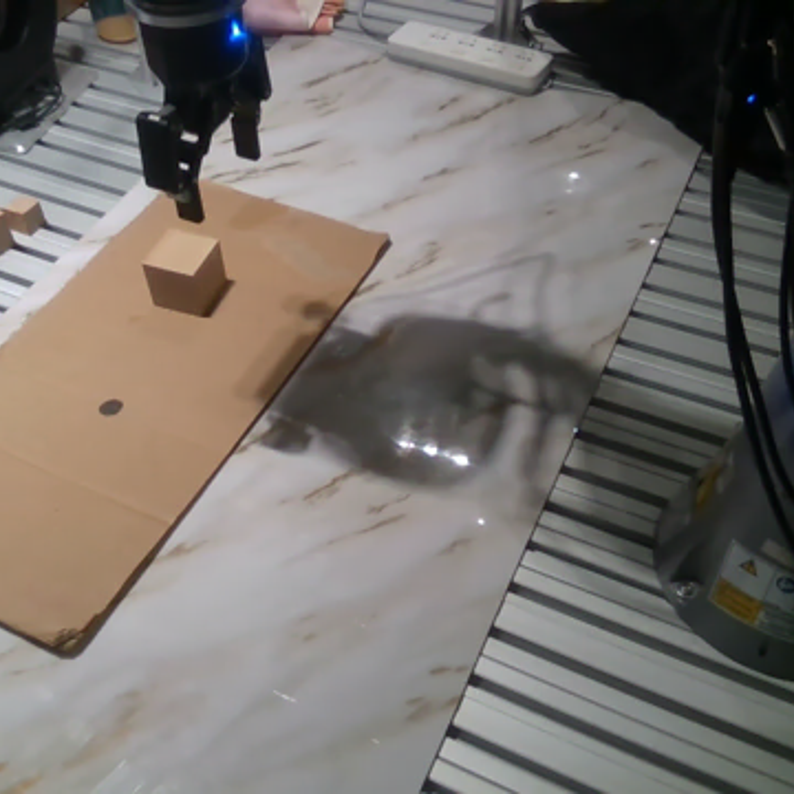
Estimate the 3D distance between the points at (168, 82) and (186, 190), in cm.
8.4
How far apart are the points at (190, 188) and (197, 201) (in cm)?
1.3
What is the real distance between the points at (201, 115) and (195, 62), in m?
0.050
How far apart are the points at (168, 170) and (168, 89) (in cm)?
5.8
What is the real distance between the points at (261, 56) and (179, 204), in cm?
13.7
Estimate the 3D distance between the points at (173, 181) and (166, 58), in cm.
8.7
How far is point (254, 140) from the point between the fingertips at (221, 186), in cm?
4.9
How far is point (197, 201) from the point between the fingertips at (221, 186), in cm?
5.2
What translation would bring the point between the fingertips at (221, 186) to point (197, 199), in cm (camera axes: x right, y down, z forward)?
-1.3, 2.0, -4.7
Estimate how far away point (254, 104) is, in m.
0.823
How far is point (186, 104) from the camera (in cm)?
73.9
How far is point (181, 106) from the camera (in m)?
0.739
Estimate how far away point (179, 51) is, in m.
0.708
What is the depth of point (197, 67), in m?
0.717
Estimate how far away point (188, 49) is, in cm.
70.7
